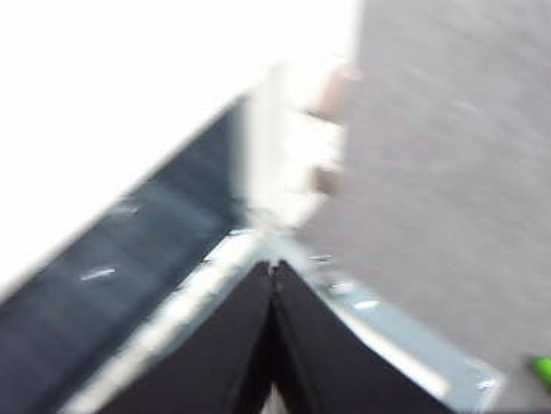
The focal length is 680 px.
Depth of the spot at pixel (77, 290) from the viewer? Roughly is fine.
44 cm
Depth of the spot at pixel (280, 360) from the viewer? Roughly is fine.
11 cm
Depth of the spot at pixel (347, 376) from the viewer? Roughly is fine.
9 cm
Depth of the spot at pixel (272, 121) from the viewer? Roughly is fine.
36 cm
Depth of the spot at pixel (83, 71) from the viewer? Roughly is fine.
31 cm
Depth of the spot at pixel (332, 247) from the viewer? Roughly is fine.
50 cm
